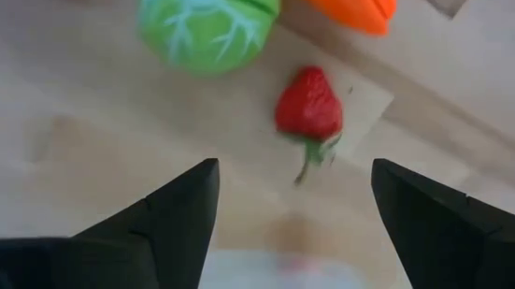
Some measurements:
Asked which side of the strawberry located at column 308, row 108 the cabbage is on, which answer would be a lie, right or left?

Right.

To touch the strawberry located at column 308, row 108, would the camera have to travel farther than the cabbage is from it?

Yes.

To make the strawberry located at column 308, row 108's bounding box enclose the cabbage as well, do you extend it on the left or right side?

Left.

